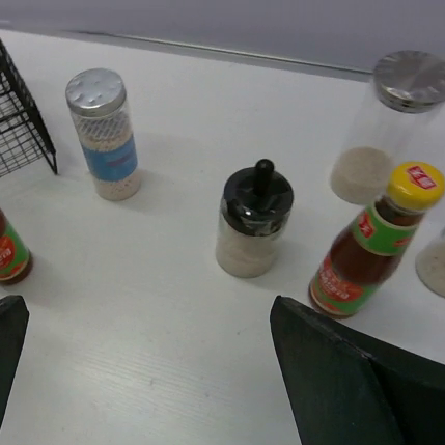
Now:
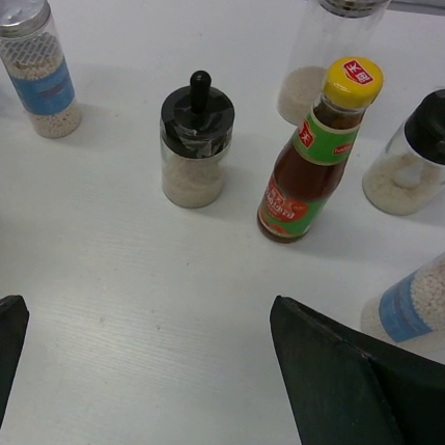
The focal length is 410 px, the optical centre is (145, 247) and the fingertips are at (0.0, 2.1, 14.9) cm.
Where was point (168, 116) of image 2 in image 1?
[230, 196]
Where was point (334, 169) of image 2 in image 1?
[392, 259]
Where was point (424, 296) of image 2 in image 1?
out of view
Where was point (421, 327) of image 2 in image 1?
out of view
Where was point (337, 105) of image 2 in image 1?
[399, 205]
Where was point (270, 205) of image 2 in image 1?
[323, 284]
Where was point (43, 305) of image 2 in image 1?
[95, 361]
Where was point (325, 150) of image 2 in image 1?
[385, 243]
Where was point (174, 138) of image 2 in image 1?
[235, 217]
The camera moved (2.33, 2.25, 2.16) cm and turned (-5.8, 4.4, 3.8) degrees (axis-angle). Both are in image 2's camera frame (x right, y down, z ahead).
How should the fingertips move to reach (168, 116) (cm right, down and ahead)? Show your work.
Same point in image 1: (230, 196)
Lens distortion: small
Corrected for the turn = (230, 196) rotated by (5.8, -4.4, -3.8) degrees = (194, 150)
Parallax in y = 150 - 116 = 34 px
Pixels from centre = 150 - 247 = -97 px
Depth = (focal length · move down - pixels from centre · move ahead) / parallax = (410 · 2.25 - (-97) · 2.16) / 34 = (922.5 - (-209.52)) / 34 = 1132.02 / 34 = 33.3 cm
Right of the camera = (x - centre x) · depth / focal length = (168 - 145) · 33.3 / 410 = 1.9 cm
Down from the camera = (y - centre y) · depth / focal length = (116 - 247) · 33.3 / 410 = -10.6 cm
From the fingertips = (right, down, depth) - fingertips = (1.9, -10.6, 33.3) - (0.0, 2.1, 14.9) = (1.9, -12.7, 18.4) cm
Between the fingers? no
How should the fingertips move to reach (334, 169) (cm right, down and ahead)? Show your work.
Same point in image 1: (392, 259)
Lens distortion: small
Corrected for the turn = (392, 259) rotated by (5.8, -4.4, -3.8) degrees = (351, 203)
Parallax in y = 203 - 169 = 34 px
Pixels from centre = 203 - 247 = -44 px
Depth = (focal length · move down - pixels from centre · move ahead) / parallax = (410 · 2.25 - (-44) · 2.16) / 34 = (922.5 - (-95.04)) / 34 = 1017.54 / 34 = 29.9 cm
Right of the camera = (x - centre x) · depth / focal length = (334 - 145) · 29.9 / 410 = 13.8 cm
Down from the camera = (y - centre y) · depth / focal length = (169 - 247) · 29.9 / 410 = -5.7 cm
From the fingertips = (right, down, depth) - fingertips = (13.8, -5.7, 29.9) - (0.0, 2.1, 14.9) = (13.8, -7.8, 15.0) cm
Between the fingers? no
